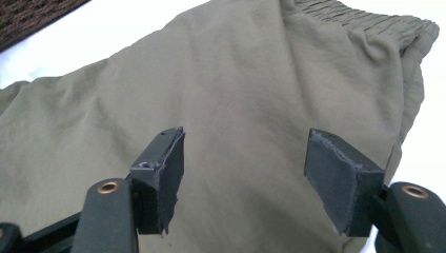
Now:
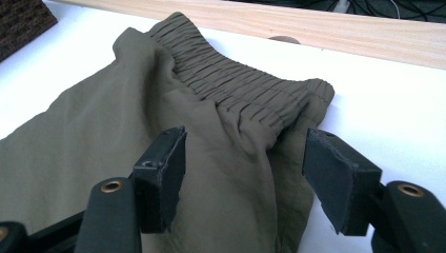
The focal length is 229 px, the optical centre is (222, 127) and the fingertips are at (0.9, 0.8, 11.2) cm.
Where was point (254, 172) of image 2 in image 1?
[381, 74]
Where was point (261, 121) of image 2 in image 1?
[390, 35]
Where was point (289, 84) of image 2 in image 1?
[405, 17]
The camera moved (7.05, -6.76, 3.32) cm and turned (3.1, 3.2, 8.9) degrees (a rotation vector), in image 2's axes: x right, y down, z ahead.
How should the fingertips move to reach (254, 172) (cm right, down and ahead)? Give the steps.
In image 1: (381, 74)
Lens distortion: small
Corrected for the turn = (381, 74) rotated by (-3.1, -3.2, -8.9) degrees = (352, 67)
Shift in y = 67 - 172 = -105 px
Pixels from centre = 67 - 127 = -60 px
Depth = (focal length × move down - pixels from centre × move ahead) / shift = (229 × (-6.76) - (-60) × 3.32) / (-105) = (-1548.04 - (-199.2)) / (-105) = -1348.84 / (-105) = 12.8 cm
Right of the camera = (x - centre x) × depth / focal length = (254 - 222) × 12.8 / 229 = 1.8 cm
Down from the camera = (y - centre y) × depth / focal length = (172 - 127) × 12.8 / 229 = 2.5 cm
From the fingertips = (right, down, depth) - fingertips = (1.8, 2.5, 12.8) - (0.9, 0.8, 11.2) = (0.9, 1.7, 1.6) cm
If I closed now, would that point be between the fingertips? no
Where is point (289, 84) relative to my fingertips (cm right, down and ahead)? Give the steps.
In image 1: (405, 17)
Lens distortion: small
Corrected for the turn = (405, 17) rotated by (-3.1, -3.2, -8.9) degrees = (364, 12)
Shift in x = 364 - 289 = 75 px
Pixels from centre = 364 - 222 = 142 px
Depth = (focal length × move right - pixels from centre × move ahead) / shift = (229 × 7.05 - 142 × 3.32) / 75 = (1614.45 - 471.44) / 75 = 1143.01 / 75 = 15.2 cm
Right of the camera = (x - centre x) × depth / focal length = (289 - 222) × 15.2 / 229 = 4.4 cm
Down from the camera = (y - centre y) × depth / focal length = (84 - 127) × 15.2 / 229 = -2.9 cm
From the fingertips = (right, down, depth) - fingertips = (4.4, -2.9, 15.2) - (0.9, 0.8, 11.2) = (3.5, -3.7, 4.0) cm
If I closed now, would that point be between the fingertips? no
